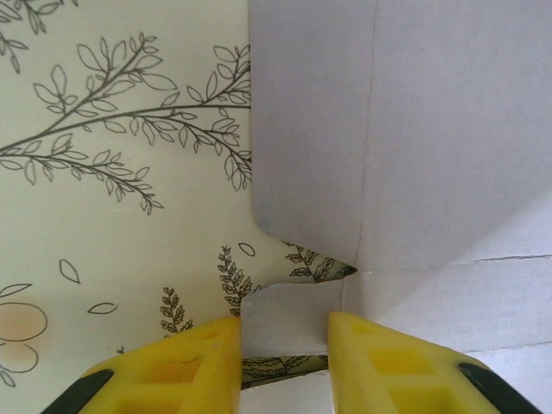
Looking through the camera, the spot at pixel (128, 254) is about 8 centimeters away.
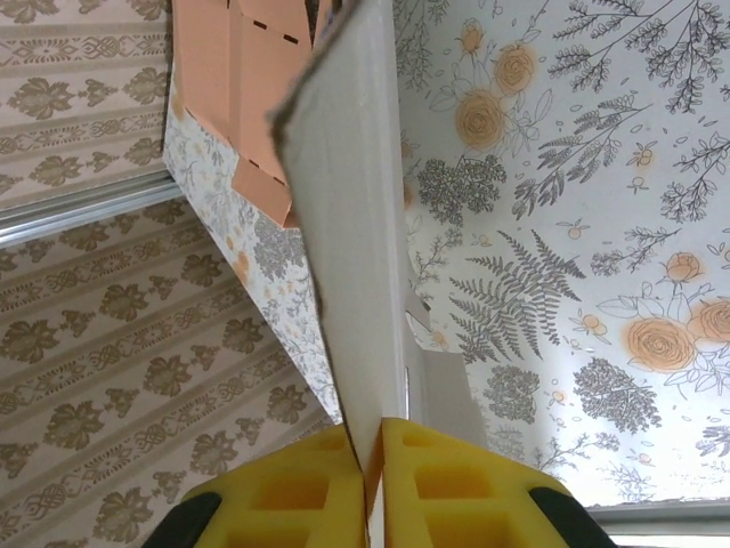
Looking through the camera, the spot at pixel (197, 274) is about 79 centimeters away.
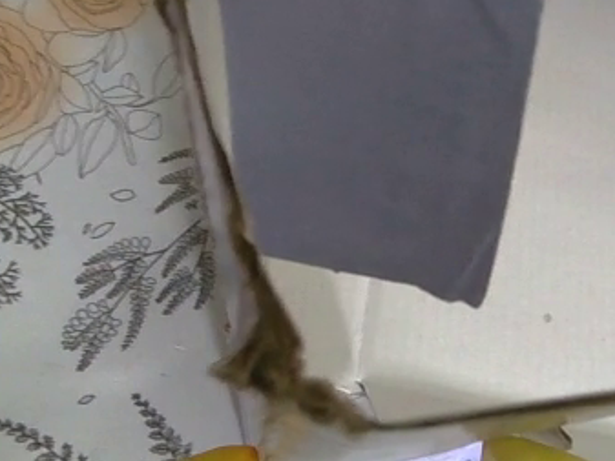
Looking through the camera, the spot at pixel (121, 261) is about 17 centimeters away.
